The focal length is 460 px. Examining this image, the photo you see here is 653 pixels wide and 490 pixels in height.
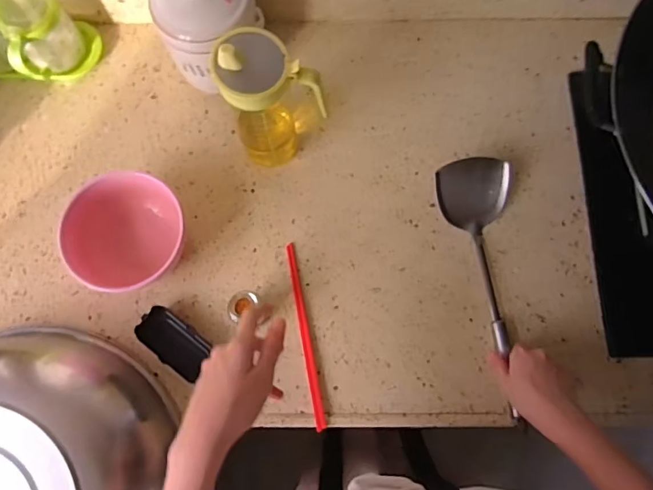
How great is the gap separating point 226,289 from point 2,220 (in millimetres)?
336

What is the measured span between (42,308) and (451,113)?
64.4 centimetres

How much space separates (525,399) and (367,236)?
27.6 centimetres

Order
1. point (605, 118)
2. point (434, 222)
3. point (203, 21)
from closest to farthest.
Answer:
point (605, 118), point (203, 21), point (434, 222)

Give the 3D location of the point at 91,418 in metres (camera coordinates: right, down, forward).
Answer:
(-0.270, 0.199, 0.522)

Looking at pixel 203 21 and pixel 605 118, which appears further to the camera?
pixel 203 21

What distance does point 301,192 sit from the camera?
0.653 metres

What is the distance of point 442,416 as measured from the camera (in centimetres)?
58.8

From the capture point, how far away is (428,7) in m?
0.701

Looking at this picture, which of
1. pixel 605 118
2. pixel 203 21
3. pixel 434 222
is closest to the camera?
pixel 605 118

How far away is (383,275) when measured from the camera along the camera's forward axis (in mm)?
630

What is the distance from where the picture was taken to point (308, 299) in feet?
2.033

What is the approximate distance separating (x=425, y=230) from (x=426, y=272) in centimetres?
5.9

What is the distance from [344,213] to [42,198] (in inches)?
17.03

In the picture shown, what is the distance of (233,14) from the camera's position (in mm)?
563

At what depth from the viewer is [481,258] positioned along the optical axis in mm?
632

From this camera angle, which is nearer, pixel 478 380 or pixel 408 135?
pixel 478 380

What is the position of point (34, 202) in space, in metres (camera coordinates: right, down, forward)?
(-0.417, -0.061, 0.647)

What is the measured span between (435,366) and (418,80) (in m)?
0.418

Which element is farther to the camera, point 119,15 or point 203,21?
point 119,15

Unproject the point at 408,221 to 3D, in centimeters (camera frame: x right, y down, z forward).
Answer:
(11.4, -3.2, 64.6)

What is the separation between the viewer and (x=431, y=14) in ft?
2.313

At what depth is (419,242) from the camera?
0.639m
